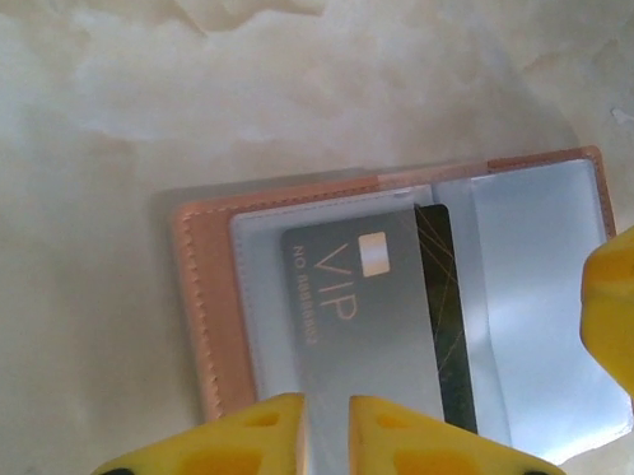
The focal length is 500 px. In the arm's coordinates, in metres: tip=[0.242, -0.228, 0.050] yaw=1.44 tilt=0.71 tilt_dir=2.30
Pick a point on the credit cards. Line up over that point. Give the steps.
Credit cards: at (358, 297)
Where the gripper would land: (256, 381)
Error right in the image ≈ 0.027 m
Error up in the image ≈ 0.021 m
Image right, in the arm's axes = (cos(yaw), sin(yaw)) = (cos(1.44), sin(1.44)) = (0.130, 0.991)
Image up, in the arm's axes = (-sin(yaw), cos(yaw)) = (-0.991, 0.130)
Move = error right * image right + error up * image up = 0.027 * (0.130, 0.991) + 0.021 * (-0.991, 0.130) = (-0.017, 0.029) m
Goal = tip + move = (0.242, -0.228) + (-0.017, 0.029) = (0.225, -0.199) m
Length of the move = sqrt((-0.017)^2 + 0.029^2) = 0.034 m
Lined up before moving (within 0.02 m)? 0.034 >= 0.02, so no
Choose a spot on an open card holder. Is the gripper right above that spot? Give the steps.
Open card holder: at (203, 310)
Where the gripper would land: (256, 381)
Error right in the image ≈ -0.014 m
Error up in the image ≈ 0.018 m
Image right, in the arm's axes = (cos(yaw), sin(yaw)) = (cos(1.44), sin(1.44)) = (0.130, 0.991)
Image up, in the arm's axes = (-sin(yaw), cos(yaw)) = (-0.991, 0.130)
Move = error right * image right + error up * image up = -0.014 * (0.130, 0.991) + 0.018 * (-0.991, 0.130) = (-0.020, -0.012) m
Goal = tip + move = (0.242, -0.228) + (-0.020, -0.012) = (0.222, -0.240) m
Length of the move = sqrt((-0.020)^2 + (-0.012)^2) = 0.023 m
Lined up (within 0.02 m)? 0.023 >= 0.02, so no
